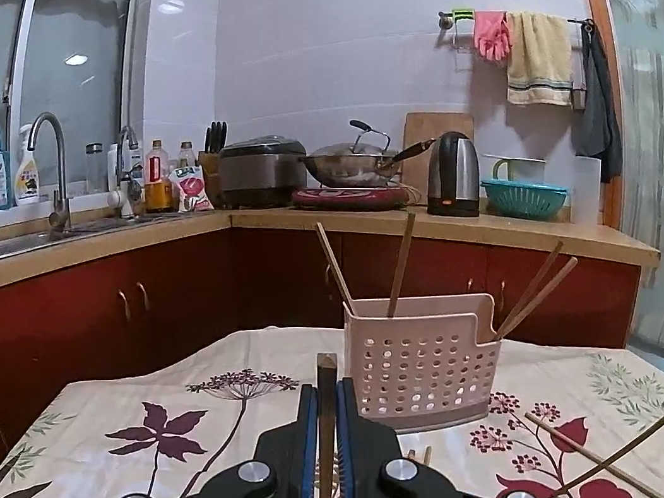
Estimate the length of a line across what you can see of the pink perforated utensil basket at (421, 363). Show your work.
True size ≈ 16.0 cm
Edges: (419, 297), (426, 430)
Size in pixels = √((426 − 419)² + (430 − 297)²) = 133 px
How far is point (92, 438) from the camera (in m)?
0.392
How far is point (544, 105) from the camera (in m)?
1.087
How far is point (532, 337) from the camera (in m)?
0.817
